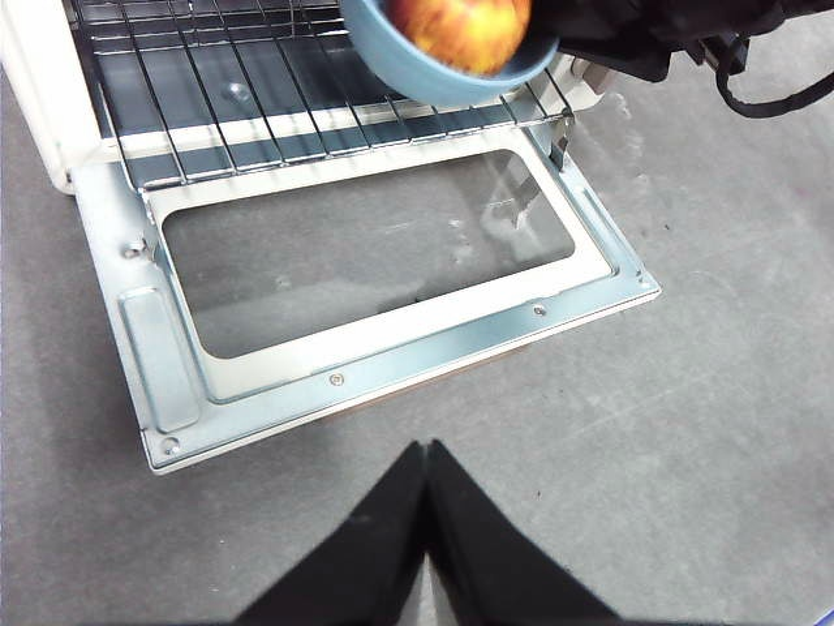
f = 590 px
Estimate how much forward motion is left before the fingertips draw level with the cream Toshiba oven. No need to be exact.

about 10 inches

Does the cream Toshiba oven appear on the left or right relative to the tool tip?

left

What does the arm have to do, in the gripper's frame, to bring its fingertips to the apple? No need to be exact.

right by 1 inch; up by 4 inches; forward by 8 inches

How far is the blue bowl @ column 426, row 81 from the end effector fingertips? No need to be exact.

about 8 inches

